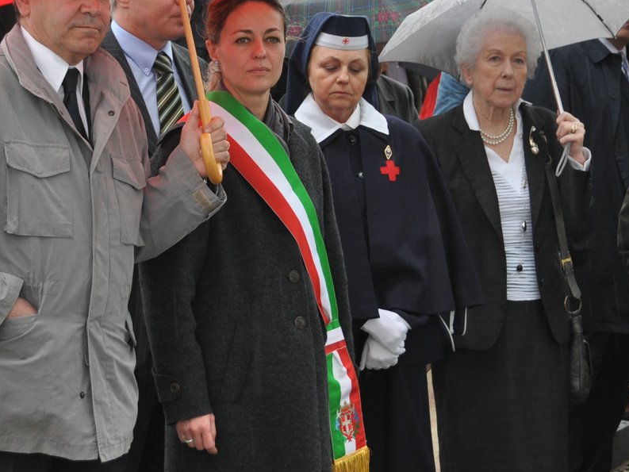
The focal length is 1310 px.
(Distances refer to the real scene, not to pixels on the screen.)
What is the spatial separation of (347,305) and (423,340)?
0.63 m

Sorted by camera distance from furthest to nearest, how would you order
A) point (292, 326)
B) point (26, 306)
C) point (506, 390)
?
point (506, 390), point (292, 326), point (26, 306)

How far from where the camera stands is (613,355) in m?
6.32

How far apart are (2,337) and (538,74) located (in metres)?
3.57

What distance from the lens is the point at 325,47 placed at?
4744mm

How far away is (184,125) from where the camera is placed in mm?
3797

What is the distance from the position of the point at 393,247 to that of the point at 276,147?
2.57 feet

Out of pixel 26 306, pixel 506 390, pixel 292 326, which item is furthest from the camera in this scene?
pixel 506 390

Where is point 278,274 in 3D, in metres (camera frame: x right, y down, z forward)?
(-0.11, 0.12, 4.00)

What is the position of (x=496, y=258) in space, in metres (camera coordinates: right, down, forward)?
(0.69, 0.08, 5.06)

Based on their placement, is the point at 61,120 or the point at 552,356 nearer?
the point at 61,120

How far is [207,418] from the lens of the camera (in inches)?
151

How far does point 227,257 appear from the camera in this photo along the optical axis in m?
3.96

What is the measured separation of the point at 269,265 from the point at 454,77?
87.4 inches

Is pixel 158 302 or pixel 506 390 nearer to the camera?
pixel 158 302

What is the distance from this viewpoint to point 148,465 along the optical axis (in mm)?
4472

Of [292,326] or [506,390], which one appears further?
[506,390]

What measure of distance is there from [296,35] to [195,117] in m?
1.02

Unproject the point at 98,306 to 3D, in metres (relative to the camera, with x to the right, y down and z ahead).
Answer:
(-0.57, 0.19, 3.43)

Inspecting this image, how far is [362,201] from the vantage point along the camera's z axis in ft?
15.5

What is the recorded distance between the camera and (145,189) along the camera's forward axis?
145 inches

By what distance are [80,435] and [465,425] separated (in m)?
2.07

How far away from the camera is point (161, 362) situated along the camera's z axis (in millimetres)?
3856
